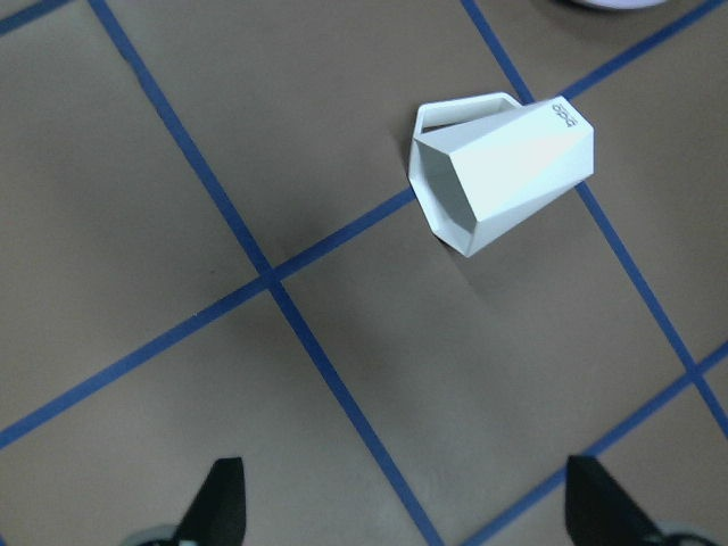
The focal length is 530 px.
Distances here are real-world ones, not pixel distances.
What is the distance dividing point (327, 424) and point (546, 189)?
21.7 centimetres

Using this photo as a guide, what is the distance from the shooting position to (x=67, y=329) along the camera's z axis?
0.34 m

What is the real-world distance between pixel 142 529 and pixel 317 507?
0.375ft

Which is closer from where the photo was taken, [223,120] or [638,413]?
[223,120]

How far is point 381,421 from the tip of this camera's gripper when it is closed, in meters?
0.22

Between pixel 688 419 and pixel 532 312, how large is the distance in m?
0.15

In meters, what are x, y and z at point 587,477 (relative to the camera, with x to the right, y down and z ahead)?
(0.055, 0.051, 0.132)

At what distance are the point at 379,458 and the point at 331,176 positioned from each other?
20.3 centimetres

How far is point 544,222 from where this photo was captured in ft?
1.32

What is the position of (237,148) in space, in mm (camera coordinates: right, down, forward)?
(-92, -87, 368)

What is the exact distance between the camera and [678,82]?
43.1 centimetres

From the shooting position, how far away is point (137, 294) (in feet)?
1.15

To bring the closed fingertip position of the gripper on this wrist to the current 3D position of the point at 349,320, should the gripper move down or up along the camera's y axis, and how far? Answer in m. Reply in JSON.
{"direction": "up", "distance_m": 0.024}

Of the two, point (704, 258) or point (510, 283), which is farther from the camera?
point (704, 258)

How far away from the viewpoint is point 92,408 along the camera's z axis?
341mm

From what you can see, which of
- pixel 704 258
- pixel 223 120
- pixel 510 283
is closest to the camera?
pixel 223 120

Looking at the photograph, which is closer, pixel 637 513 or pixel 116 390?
pixel 637 513

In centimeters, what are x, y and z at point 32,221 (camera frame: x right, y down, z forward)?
(-21.9, -3.3, 34.2)

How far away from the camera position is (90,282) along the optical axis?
1.134 ft

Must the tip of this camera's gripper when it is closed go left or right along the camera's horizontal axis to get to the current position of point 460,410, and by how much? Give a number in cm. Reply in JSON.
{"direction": "right", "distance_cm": 5.4}

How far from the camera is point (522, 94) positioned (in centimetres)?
40.7

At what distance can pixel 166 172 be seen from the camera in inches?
14.10

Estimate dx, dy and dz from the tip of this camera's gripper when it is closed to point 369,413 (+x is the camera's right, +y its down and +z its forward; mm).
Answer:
(-12, 41, 212)

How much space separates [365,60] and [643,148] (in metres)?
0.23

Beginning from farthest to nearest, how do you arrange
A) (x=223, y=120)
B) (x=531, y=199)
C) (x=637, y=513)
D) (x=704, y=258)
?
(x=704, y=258) > (x=223, y=120) > (x=531, y=199) > (x=637, y=513)

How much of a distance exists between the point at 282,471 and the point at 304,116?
0.816 feet

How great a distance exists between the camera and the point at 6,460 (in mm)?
331
